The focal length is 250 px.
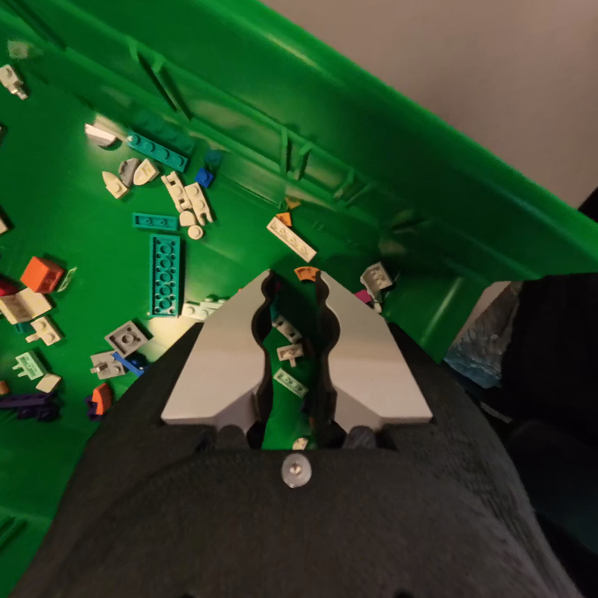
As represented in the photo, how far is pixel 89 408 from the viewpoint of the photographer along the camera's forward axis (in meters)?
0.159

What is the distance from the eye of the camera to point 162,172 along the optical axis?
143 mm

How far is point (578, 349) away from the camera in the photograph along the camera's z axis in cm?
23.0

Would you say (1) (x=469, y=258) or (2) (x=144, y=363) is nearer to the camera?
(1) (x=469, y=258)

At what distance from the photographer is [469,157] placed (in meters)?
0.057

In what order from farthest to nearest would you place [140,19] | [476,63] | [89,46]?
[476,63]
[89,46]
[140,19]

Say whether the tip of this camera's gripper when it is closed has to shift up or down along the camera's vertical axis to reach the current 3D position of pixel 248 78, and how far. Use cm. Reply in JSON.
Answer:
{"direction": "up", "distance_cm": 4.0}

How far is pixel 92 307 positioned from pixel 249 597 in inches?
6.66

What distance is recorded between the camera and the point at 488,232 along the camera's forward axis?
3.06 inches

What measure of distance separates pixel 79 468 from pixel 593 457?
373mm

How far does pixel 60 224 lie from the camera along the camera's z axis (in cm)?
14.3

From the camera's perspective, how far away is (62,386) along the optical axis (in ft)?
0.517

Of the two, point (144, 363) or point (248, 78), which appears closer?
point (248, 78)

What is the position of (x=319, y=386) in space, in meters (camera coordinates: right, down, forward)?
(0.014, 0.060, 0.171)

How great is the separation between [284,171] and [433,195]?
0.183 feet

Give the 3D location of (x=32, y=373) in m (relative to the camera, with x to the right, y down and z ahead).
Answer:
(-0.160, 0.045, 0.150)

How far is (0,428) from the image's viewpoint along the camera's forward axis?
5.68 inches

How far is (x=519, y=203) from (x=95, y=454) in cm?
11.4

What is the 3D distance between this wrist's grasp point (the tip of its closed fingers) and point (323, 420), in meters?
0.100

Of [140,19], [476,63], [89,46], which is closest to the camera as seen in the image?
[140,19]

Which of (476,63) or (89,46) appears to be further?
(476,63)

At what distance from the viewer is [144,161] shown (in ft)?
0.444

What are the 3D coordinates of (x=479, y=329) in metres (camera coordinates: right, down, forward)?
(0.220, 0.037, 0.306)

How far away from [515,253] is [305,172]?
3.00 inches

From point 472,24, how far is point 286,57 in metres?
0.172

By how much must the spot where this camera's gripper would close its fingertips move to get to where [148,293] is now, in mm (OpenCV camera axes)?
(-92, 12, 1)

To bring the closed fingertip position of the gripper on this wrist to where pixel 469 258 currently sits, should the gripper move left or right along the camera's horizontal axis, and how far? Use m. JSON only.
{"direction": "right", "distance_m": 0.067}
